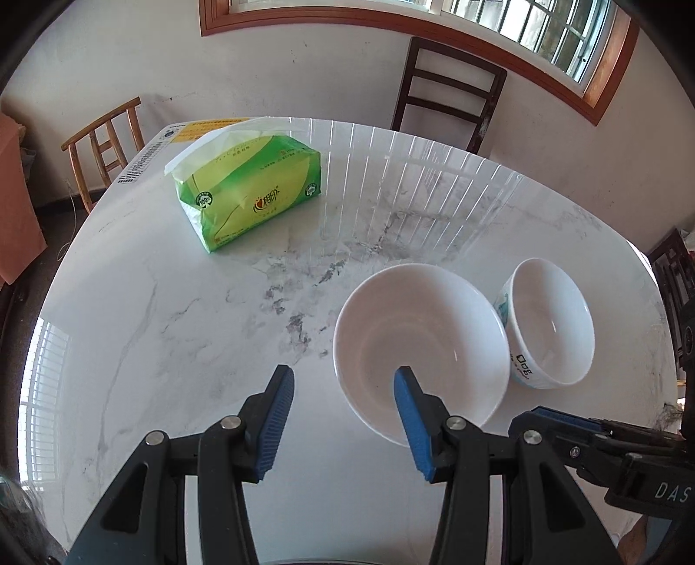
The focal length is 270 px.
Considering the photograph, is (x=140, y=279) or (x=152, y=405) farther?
(x=140, y=279)

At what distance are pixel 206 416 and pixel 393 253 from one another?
8.41 inches

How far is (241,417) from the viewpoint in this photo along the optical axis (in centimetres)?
7.8

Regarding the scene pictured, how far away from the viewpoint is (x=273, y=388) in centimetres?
9.7

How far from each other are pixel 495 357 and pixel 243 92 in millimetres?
1038

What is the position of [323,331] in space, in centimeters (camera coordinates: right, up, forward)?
(-1.5, -2.4, 20.6)

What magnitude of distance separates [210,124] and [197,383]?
419 mm

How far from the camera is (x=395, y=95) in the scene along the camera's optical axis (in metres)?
0.677

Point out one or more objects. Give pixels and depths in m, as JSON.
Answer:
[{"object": "tabletop", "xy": [174, 304], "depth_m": 0.202}]

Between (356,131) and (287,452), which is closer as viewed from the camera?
(287,452)

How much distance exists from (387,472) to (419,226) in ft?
0.760

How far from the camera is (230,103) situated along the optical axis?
71.5cm

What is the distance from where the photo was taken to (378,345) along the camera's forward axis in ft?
0.630

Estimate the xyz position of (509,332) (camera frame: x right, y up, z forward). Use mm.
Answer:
(119, -23, 163)

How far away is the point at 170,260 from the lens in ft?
0.727

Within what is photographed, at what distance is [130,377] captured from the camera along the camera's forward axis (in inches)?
6.67

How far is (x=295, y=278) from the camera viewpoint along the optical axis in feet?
0.735
